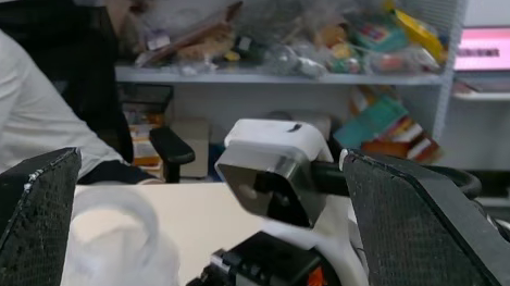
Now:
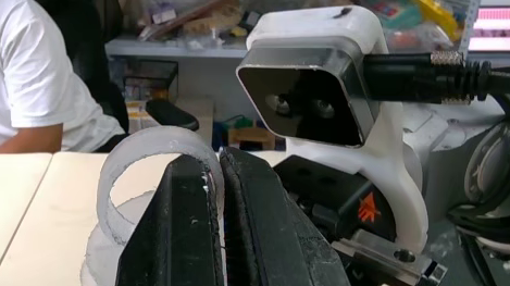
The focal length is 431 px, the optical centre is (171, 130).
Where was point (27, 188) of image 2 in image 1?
hidden
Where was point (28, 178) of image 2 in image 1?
hidden
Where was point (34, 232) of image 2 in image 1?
hidden
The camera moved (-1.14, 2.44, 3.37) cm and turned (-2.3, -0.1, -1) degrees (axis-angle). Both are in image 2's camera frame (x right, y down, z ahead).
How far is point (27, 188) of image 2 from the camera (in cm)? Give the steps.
Same point in image 1: hidden, so can't triangulate
Estimated depth ≈ 55.6 cm
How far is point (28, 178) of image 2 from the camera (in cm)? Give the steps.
Same point in image 1: hidden, so can't triangulate
Estimated depth ≈ 58.0 cm
